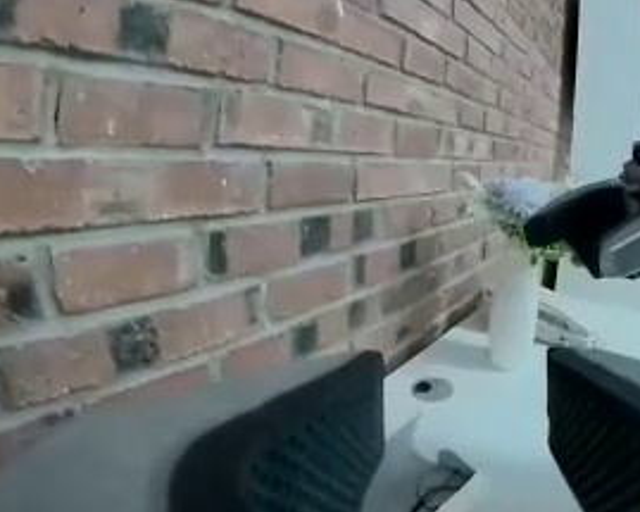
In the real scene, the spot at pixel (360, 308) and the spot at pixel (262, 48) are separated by 0.331 metres, point to point.
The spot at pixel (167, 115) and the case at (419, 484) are 0.400 metres apart.
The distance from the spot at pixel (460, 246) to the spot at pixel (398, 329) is 0.221 metres.
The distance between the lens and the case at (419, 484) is 0.340 metres.
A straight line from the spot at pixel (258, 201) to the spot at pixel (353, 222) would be 0.136 metres long.
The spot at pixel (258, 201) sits 0.355 metres from the camera.
